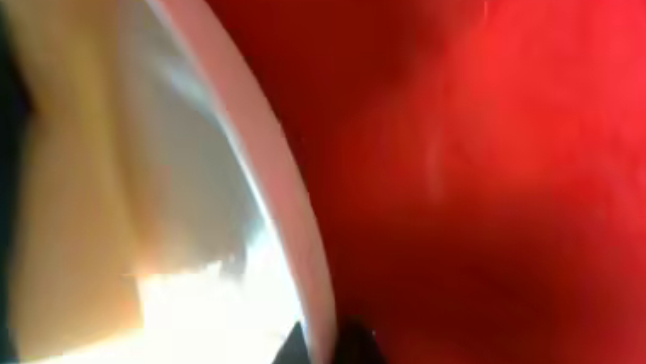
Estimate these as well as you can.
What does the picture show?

A blurry close-up of a shiny, pale object with a curved pinkish edge against a red surface, with tan shapes and bright glare on the left and small dark tips at the bottom.

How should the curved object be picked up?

Gently, by its rim.

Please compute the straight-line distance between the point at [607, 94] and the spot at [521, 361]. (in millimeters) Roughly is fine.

41 mm

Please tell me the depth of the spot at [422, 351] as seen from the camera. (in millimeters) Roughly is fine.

90 mm

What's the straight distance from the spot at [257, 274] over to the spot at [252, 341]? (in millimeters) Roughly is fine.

14 mm

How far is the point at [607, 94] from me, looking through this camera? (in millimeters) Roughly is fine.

63 mm

